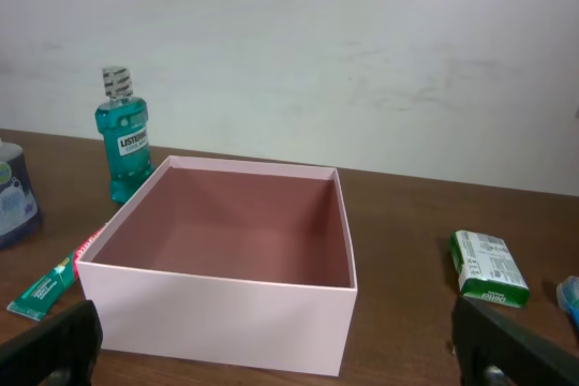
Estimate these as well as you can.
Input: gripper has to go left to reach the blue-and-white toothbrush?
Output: No
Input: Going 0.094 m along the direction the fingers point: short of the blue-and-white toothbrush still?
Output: Yes
